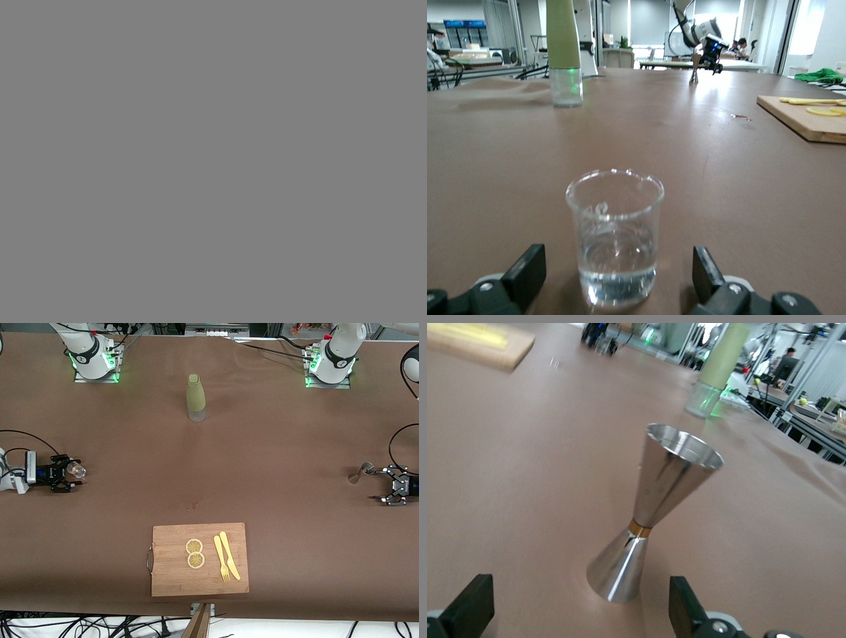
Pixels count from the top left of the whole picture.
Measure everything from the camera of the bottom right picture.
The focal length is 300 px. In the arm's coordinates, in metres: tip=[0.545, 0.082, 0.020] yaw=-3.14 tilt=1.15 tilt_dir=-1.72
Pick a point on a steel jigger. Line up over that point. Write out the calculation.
Steel jigger: pixel (657, 503)
Where the gripper would land: (566, 615)
Gap right in the picture ≈ 0.030 m
Gap up in the picture ≈ 0.028 m
Picture right, in the arm's axes = (cos(yaw), sin(yaw)) = (cos(-3.14), sin(-3.14)) = (-1.000, -0.002)
Picture up, in the arm's axes = (-sin(yaw), cos(yaw)) = (0.002, -1.000)
Move = gap right × picture right + gap up × picture up = 0.030 × (-1.000, -0.002) + 0.028 × (0.002, -1.000) = (-0.030, -0.028) m
Goal = tip + move = (0.545, 0.082) + (-0.030, -0.028) = (0.515, 0.054) m
Length of the move = √((-0.030)² + (-0.028)²) = 0.041 m
Lined up before the move (within 0.02 m)? 0.041 ≥ 0.02, so no
